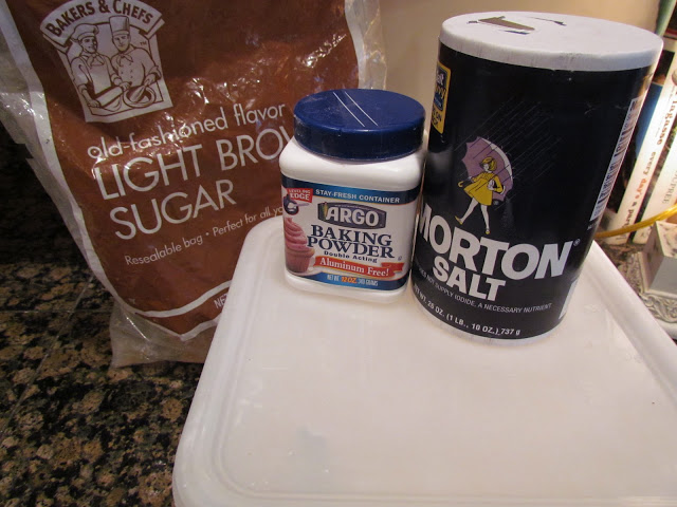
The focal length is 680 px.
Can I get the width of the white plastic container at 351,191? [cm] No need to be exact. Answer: About 6 cm.
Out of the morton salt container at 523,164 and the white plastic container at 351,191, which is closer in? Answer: Pretty sure it's the morton salt container.
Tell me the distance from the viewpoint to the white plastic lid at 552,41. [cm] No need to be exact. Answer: 26 cm or so.
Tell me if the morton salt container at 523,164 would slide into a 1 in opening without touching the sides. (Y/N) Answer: N
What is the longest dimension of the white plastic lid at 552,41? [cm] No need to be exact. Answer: Best guess, 8 cm.
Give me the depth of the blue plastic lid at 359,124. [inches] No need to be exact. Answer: Estimated at 12 in.
